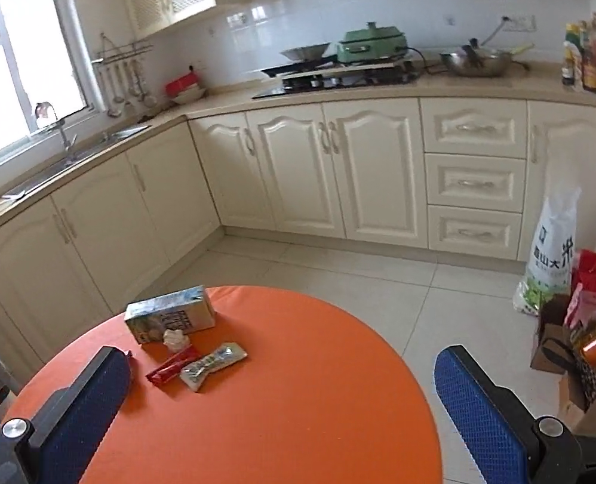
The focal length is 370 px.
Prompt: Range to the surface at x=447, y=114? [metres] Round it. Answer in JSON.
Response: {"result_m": 1.2}

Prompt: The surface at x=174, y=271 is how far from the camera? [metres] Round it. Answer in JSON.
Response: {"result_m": 2.0}

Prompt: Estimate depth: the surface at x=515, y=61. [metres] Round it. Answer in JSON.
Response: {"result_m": 1.4}

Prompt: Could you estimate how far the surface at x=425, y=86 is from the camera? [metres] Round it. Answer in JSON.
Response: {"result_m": 1.3}

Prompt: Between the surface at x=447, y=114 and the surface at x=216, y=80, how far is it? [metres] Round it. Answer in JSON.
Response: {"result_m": 1.7}

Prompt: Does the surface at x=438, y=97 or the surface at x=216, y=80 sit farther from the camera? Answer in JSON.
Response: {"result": "surface at x=216, y=80"}

